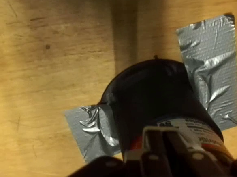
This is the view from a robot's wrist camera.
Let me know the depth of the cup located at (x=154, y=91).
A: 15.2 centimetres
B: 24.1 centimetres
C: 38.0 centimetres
B
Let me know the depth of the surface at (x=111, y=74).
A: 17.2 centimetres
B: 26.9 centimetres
B
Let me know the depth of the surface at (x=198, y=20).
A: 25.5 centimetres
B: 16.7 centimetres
A
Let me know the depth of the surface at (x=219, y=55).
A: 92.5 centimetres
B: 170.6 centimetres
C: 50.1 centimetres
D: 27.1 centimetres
D
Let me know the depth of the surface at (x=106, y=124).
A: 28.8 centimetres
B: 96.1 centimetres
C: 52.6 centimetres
A
